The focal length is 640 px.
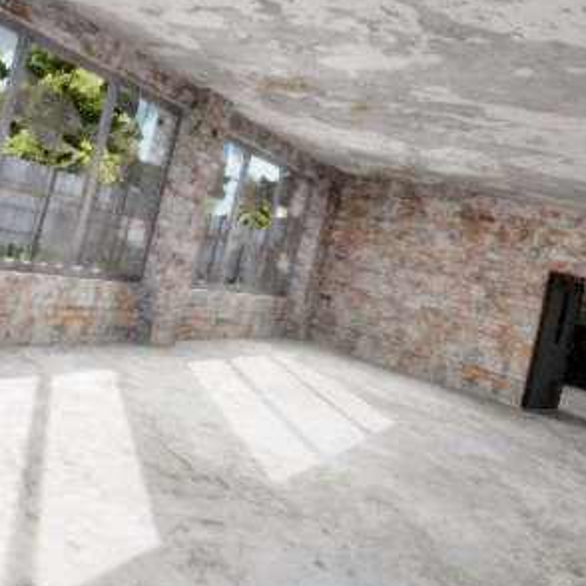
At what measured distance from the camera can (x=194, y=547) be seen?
10.8ft

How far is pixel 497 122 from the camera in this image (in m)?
6.40

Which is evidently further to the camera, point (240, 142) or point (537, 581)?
point (240, 142)

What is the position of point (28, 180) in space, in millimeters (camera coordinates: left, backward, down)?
(10364, -23327, -4409)

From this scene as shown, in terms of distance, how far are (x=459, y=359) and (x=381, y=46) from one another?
735 centimetres

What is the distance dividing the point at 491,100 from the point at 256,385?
376 centimetres

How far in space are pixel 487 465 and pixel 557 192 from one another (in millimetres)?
4519

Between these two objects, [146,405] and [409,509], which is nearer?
[409,509]

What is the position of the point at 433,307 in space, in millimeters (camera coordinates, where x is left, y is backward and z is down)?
(-2272, -11476, 151)

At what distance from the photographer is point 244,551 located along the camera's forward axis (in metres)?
3.43

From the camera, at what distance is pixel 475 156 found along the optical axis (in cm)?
820

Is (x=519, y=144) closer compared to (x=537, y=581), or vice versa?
(x=537, y=581)

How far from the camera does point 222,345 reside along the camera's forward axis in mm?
9157

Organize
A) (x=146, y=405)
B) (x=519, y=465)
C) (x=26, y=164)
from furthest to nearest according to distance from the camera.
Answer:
(x=26, y=164)
(x=519, y=465)
(x=146, y=405)

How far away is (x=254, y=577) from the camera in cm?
321

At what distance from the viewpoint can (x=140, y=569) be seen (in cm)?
295

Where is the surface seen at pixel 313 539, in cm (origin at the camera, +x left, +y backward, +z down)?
(-7, -383, 132)

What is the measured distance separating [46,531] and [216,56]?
455cm

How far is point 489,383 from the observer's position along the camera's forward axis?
36.5 ft

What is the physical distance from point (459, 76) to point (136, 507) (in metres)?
3.99

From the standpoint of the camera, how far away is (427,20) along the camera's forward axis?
4180 mm

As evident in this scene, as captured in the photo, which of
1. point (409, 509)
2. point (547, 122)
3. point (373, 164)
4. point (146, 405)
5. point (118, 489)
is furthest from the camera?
point (373, 164)

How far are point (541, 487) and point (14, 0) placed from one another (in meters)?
6.29
